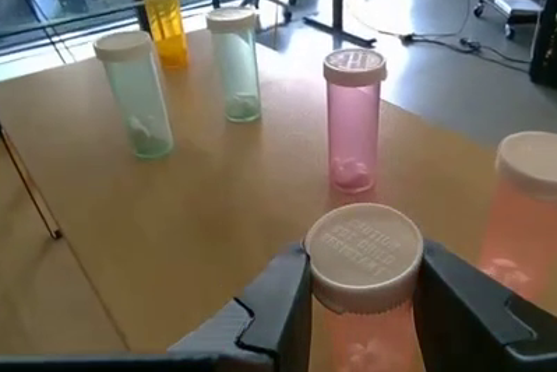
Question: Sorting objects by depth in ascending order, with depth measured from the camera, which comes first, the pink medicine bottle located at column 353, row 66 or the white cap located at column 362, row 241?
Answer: the white cap

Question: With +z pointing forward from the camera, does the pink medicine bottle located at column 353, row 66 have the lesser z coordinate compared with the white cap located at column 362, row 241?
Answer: no

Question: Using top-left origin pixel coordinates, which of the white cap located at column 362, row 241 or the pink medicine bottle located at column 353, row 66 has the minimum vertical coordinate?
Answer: the pink medicine bottle

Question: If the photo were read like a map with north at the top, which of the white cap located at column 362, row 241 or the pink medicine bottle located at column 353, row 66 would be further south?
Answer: the white cap

